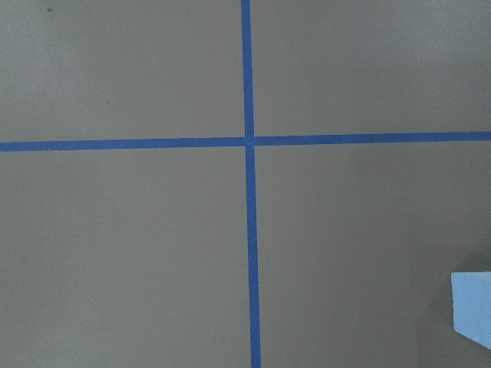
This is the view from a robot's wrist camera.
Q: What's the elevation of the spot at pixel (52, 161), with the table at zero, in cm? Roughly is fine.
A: ~0 cm
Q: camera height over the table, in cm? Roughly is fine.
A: ~37 cm
